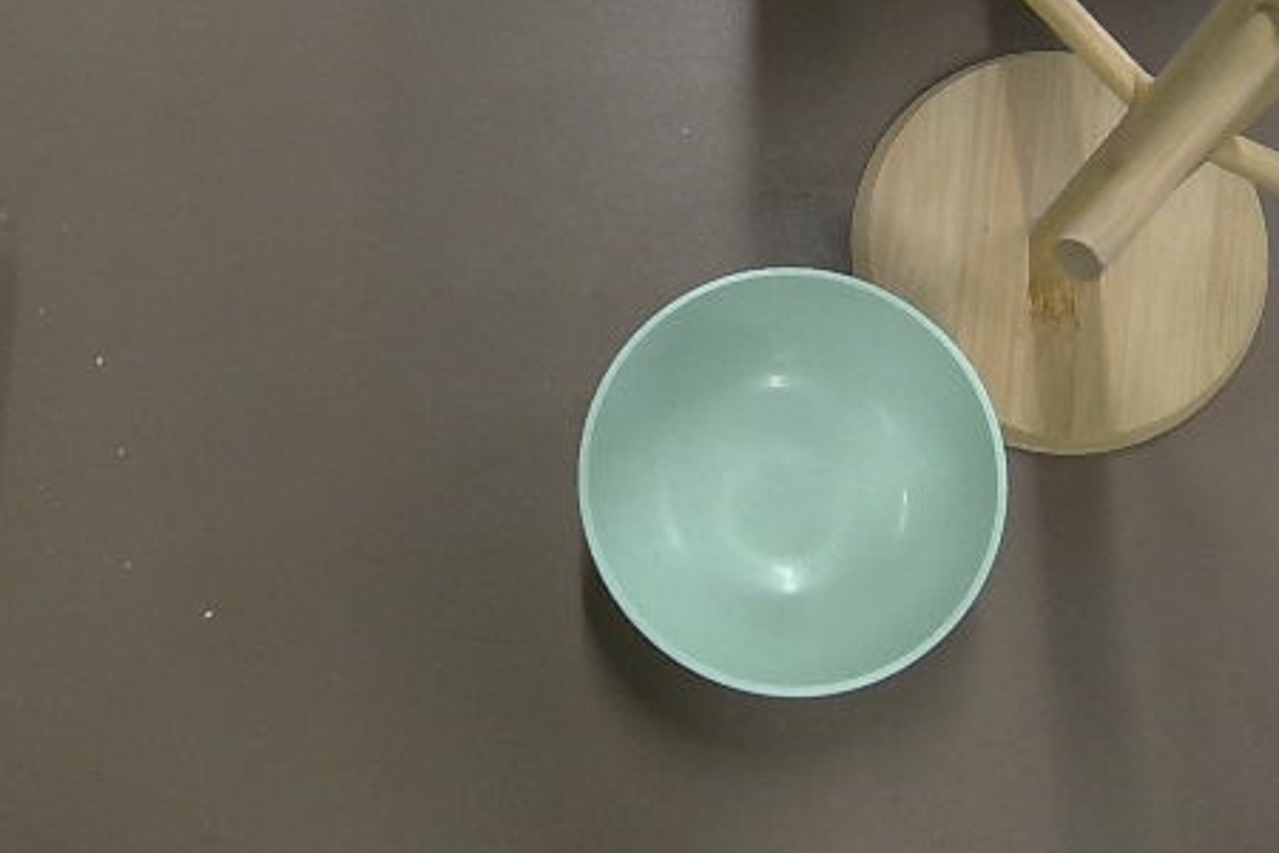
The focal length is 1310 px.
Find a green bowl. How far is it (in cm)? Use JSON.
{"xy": [791, 453], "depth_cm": 46.1}
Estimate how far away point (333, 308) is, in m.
0.486
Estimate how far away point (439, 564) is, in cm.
46.5
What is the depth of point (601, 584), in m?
0.463
